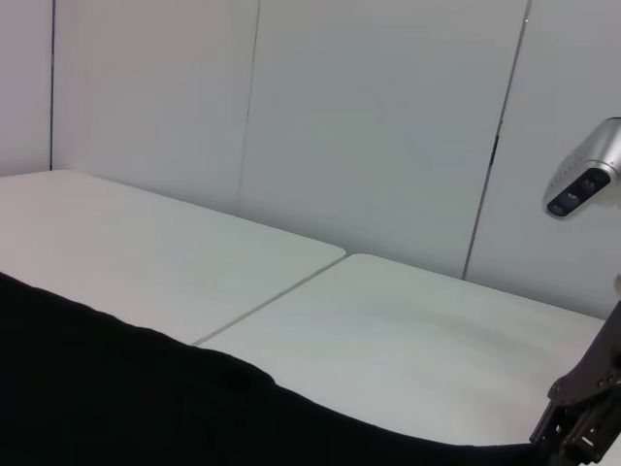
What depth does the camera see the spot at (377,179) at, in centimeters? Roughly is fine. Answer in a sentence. The distance between the lens and the spot at (377,179) is 87 centimeters.
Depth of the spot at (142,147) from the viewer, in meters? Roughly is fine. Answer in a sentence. The camera is separated from the spot at (142,147) by 1.02 meters.
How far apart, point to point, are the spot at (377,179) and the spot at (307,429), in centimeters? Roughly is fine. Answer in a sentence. Measured point to point, the spot at (377,179) and the spot at (307,429) are 51 centimeters apart.
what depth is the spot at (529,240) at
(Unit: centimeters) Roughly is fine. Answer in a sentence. From where the picture was taken, the spot at (529,240) is about 81 centimeters away.
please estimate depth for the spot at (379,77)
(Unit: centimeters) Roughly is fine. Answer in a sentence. The distance from the camera to the spot at (379,77) is 84 centimeters.
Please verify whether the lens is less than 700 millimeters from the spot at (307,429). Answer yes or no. yes
